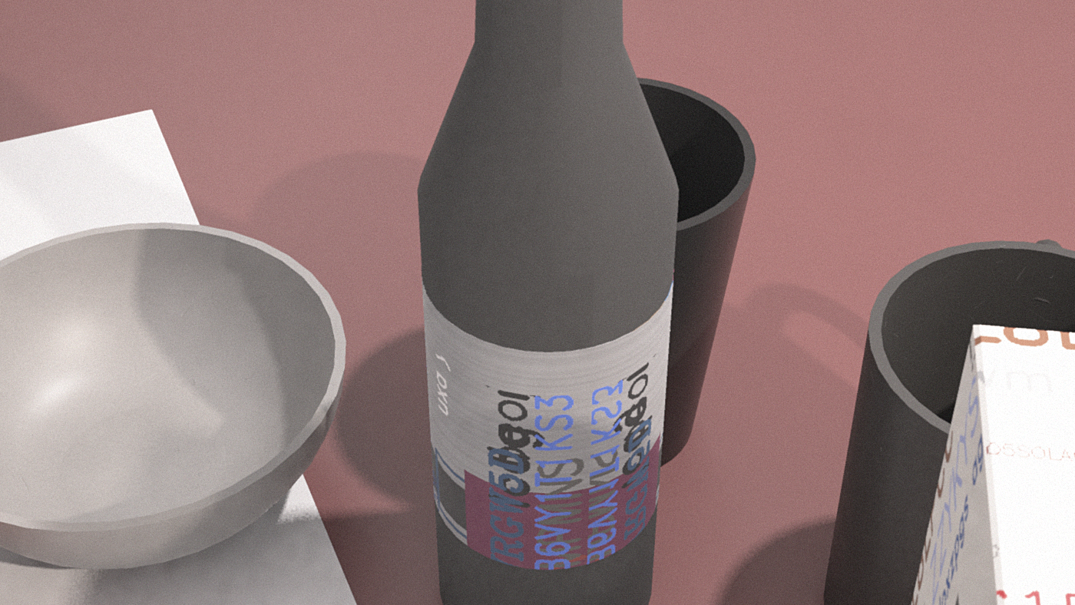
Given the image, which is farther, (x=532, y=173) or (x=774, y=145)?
(x=774, y=145)

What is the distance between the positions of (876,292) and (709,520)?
0.120 m

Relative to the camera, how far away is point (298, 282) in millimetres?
521

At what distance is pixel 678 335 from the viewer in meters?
0.481

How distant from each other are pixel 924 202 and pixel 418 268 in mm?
182

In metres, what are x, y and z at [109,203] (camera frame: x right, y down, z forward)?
(-0.152, -0.035, 0.619)

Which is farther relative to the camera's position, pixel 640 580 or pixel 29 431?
pixel 29 431

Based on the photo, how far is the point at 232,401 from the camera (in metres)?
0.536

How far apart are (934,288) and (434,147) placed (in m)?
0.140

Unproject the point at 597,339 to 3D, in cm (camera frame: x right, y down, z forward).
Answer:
(1.4, 0.8, 39.4)

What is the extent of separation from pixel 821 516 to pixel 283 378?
0.542 ft

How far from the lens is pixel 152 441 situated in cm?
52.5

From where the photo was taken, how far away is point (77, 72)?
0.684 metres

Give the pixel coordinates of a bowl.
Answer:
(157, 390)

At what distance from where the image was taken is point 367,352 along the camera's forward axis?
1.846 feet

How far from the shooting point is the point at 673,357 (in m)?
0.487

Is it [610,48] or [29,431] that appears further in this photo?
[29,431]

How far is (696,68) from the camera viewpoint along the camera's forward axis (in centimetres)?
68.6
